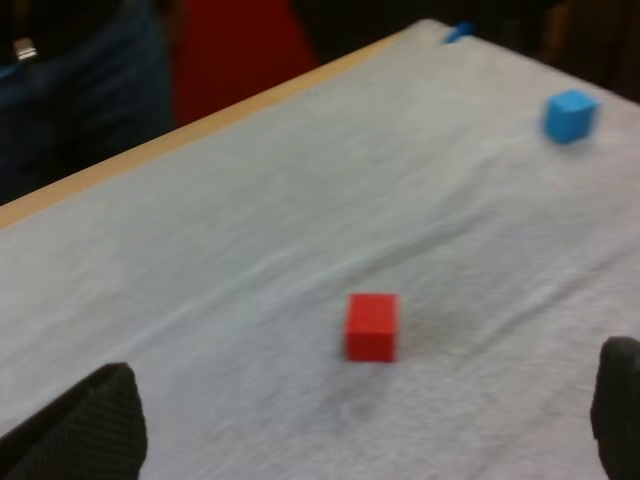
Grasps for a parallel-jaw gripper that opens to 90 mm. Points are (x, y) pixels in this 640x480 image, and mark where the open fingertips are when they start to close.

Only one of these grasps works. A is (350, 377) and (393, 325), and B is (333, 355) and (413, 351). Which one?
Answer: B

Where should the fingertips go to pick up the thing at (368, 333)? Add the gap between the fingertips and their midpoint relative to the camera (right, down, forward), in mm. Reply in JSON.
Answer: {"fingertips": [[337, 335], [410, 335]], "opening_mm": 60, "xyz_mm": [33, 69, 495]}

